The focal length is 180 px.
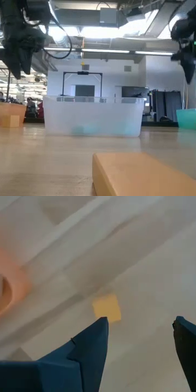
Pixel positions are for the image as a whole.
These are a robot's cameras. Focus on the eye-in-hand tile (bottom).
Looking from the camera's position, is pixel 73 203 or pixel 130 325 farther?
pixel 130 325

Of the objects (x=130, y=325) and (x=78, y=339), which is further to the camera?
(x=130, y=325)

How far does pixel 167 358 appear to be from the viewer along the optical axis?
0.836 feet

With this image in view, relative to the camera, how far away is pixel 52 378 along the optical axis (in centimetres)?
4.2

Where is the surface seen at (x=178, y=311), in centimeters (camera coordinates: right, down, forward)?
(11.9, 2.6, 24.6)

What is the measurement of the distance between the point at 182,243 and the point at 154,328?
128 millimetres

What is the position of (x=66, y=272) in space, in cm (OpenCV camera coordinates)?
(-3.9, -2.8, 23.6)

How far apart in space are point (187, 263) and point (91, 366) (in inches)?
8.80

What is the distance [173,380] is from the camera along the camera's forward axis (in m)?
0.26

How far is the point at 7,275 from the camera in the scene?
0.19m

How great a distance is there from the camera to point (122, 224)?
229mm

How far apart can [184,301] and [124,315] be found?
3.60 inches

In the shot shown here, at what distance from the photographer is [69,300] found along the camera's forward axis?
241 millimetres

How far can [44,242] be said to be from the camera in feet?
0.76

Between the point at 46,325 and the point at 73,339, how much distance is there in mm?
179

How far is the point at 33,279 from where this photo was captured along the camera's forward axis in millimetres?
236

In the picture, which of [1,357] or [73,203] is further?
[1,357]
